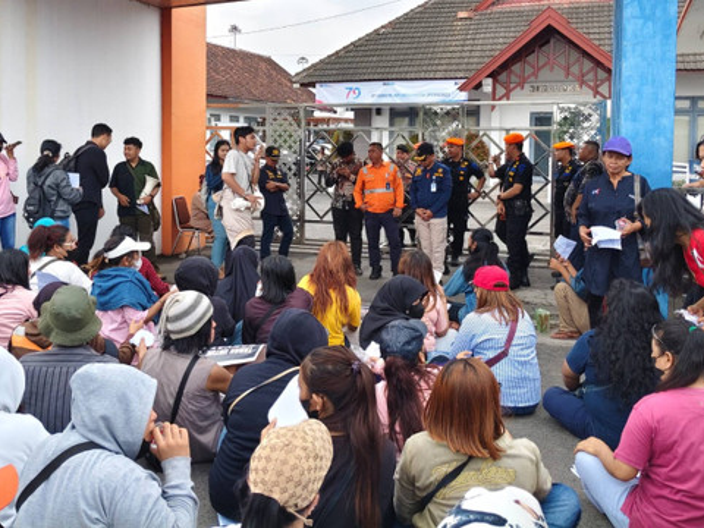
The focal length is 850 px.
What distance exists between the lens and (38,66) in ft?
33.3

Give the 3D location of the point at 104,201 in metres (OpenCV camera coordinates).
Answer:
(-3.31, -0.83, 11.25)

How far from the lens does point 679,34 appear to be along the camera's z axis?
14.0 m

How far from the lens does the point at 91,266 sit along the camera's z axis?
7.12 metres

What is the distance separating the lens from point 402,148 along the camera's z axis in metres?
12.2

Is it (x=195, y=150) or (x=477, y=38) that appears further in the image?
(x=477, y=38)

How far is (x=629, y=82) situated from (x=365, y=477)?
5.38 metres

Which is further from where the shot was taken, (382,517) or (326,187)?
(326,187)

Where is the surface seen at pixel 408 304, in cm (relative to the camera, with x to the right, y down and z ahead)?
(37, 27, 565)

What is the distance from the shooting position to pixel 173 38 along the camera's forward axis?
40.2 feet

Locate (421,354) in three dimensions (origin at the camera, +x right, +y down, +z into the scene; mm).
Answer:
(390, 506, 4771)

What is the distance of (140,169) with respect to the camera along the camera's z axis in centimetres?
1054

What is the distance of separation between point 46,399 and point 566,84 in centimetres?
1972

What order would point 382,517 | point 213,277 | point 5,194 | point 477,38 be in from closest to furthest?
point 382,517 → point 213,277 → point 5,194 → point 477,38

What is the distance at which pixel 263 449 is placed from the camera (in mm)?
2287

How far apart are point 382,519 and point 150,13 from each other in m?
10.1

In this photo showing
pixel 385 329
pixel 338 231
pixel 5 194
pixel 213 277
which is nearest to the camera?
pixel 385 329

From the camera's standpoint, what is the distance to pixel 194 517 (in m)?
2.88

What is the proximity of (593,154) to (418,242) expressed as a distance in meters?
2.56

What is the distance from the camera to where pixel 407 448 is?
3604mm

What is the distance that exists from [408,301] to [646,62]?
344 centimetres

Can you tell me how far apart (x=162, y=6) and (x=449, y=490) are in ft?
33.8

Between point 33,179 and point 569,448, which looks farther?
point 33,179
